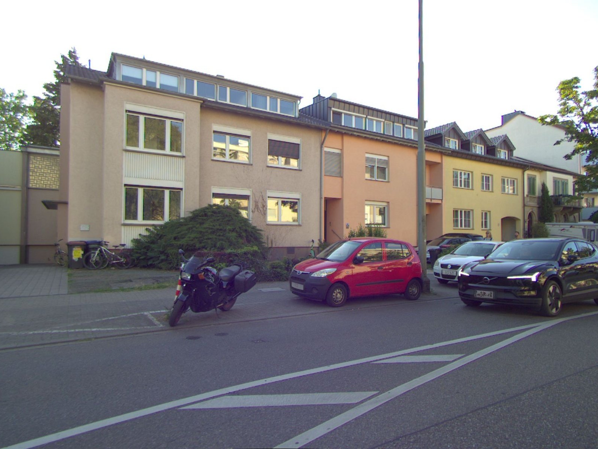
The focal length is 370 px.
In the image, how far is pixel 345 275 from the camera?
27.7 feet

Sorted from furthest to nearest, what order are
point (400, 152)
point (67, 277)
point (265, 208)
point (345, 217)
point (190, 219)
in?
point (400, 152) → point (345, 217) → point (265, 208) → point (190, 219) → point (67, 277)

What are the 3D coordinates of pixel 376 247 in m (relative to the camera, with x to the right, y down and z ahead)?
(1.95, 0.55, 9.33)

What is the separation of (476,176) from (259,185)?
19975 mm

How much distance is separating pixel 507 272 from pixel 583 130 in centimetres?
1346

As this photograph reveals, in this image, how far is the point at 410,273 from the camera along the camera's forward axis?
9.49 meters

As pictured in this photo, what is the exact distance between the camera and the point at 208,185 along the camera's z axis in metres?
18.6

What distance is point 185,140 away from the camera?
17.0 meters

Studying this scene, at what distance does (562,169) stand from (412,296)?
3723 cm

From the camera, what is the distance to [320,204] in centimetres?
2234

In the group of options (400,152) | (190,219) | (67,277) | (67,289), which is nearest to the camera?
(67,289)

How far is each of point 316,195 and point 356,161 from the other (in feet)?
12.6

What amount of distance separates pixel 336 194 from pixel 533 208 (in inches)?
927

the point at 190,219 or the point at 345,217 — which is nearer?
the point at 190,219

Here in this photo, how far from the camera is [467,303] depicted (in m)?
8.69

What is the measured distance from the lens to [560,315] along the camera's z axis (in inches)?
290

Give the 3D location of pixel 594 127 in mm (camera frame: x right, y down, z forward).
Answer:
(12064, -3807, 15698)

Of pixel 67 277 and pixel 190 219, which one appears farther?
pixel 190 219

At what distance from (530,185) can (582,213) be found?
968cm

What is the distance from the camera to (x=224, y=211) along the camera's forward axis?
53.5ft

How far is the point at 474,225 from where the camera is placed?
30696mm

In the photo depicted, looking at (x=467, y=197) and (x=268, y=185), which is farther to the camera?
(x=467, y=197)

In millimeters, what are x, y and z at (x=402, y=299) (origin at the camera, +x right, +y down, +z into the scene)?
(2559, 1780, 9219)
